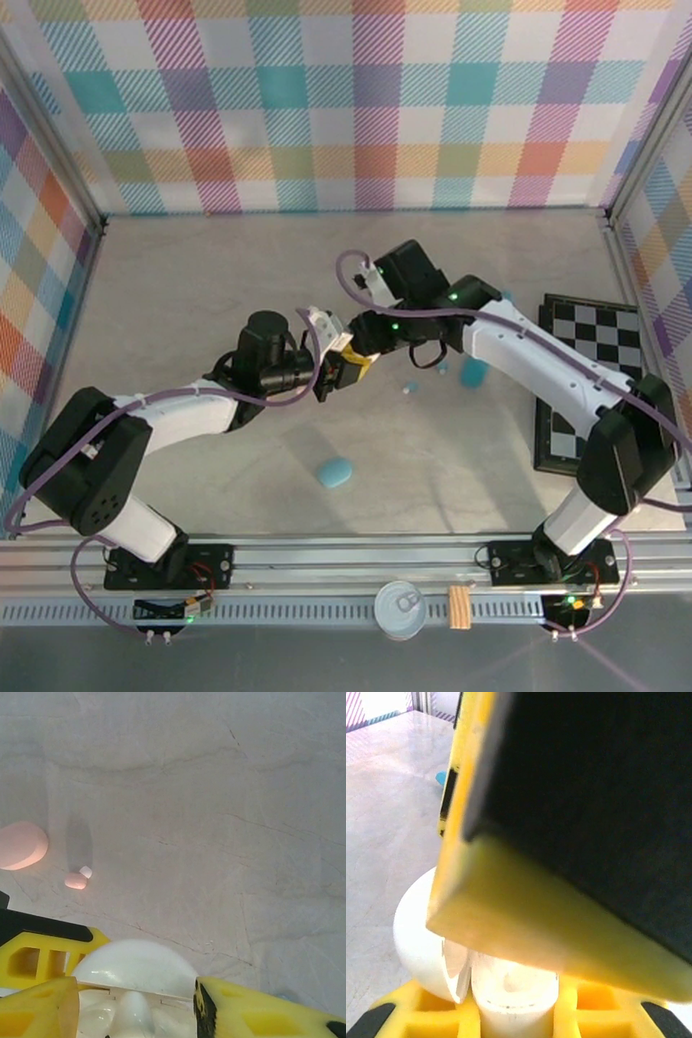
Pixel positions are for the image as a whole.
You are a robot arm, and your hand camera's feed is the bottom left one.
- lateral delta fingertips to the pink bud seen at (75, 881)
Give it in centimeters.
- 5.4 cm to the left, more or less.
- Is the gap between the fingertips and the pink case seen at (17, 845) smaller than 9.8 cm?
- no
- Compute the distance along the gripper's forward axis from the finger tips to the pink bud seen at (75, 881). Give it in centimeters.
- 18.7 cm or so.
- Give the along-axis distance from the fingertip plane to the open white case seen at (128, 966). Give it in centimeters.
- Approx. 0.9 cm.
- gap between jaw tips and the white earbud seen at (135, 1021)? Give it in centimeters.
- It measures 0.9 cm.
